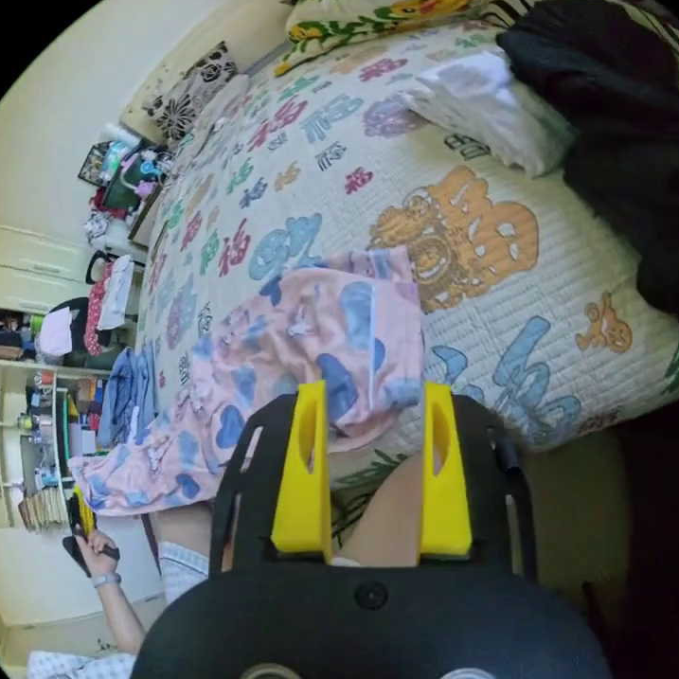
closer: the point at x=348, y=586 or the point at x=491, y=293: the point at x=348, y=586
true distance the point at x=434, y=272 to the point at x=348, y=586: 23 cm
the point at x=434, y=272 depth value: 22 cm
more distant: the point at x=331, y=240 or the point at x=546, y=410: the point at x=331, y=240
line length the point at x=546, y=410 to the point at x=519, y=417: 2 cm
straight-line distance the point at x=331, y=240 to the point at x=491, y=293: 19 cm
